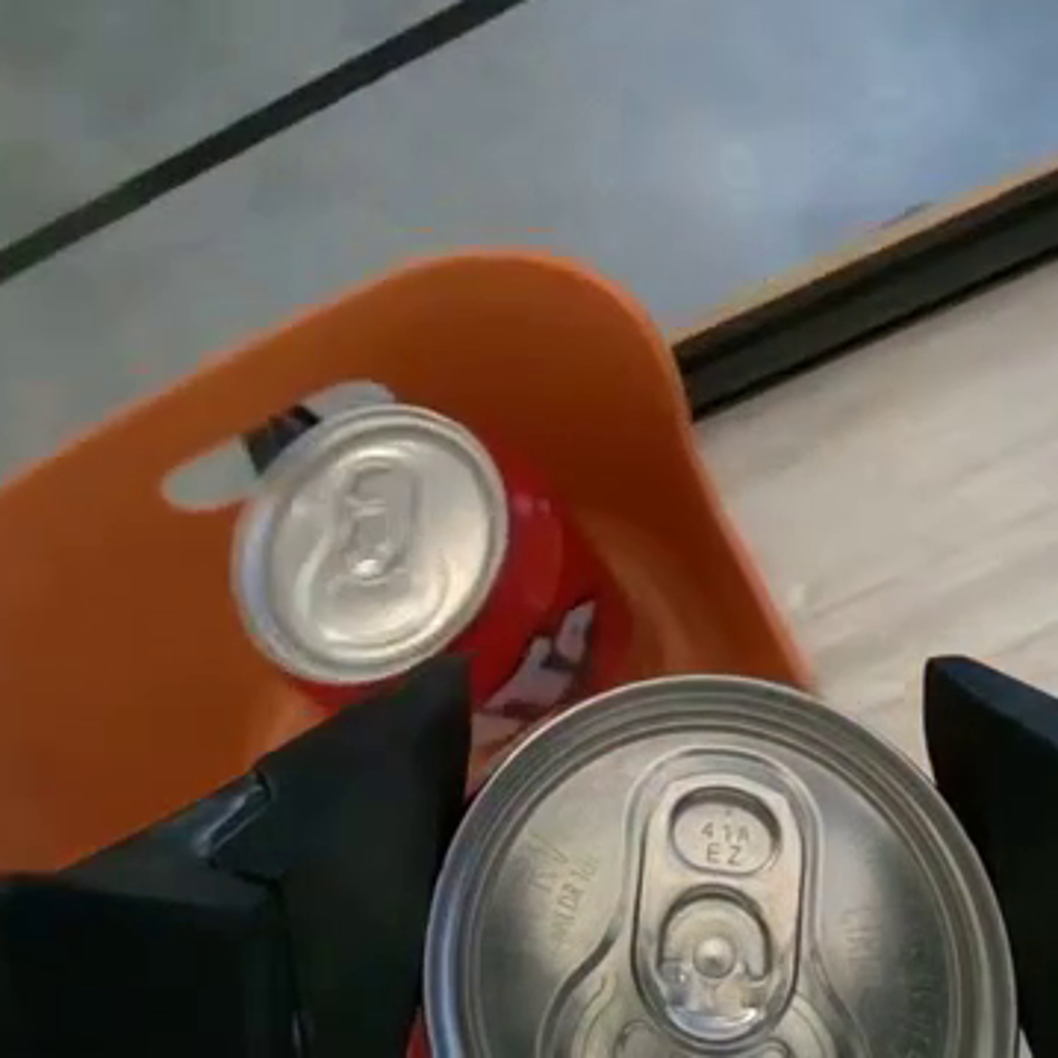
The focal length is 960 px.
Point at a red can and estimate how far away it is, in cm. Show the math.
Position in the image: (414, 555)
Edge pixels: (287, 671), (553, 496)
Apparent span = √((553 - 287)² + (671 - 496)²) = 318 px
Real span ≈ 6.0 cm
Distance = focal length · real span / apparent span = 960 · 6.0 / 318 = 18.1 cm
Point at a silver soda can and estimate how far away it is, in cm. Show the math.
Position in the image: (714, 897)
Edge pixels: (446, 866), (979, 866)
Apparent span = 979 - 446 = 533 px
Real span ≈ 4.8 cm
Distance = focal length · real span / apparent span = 960 · 4.8 / 533 = 8.6 cm
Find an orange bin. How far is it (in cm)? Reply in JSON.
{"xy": [86, 699], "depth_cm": 22.6}
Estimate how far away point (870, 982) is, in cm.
8.2
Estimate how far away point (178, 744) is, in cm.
25.3
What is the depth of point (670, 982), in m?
0.08
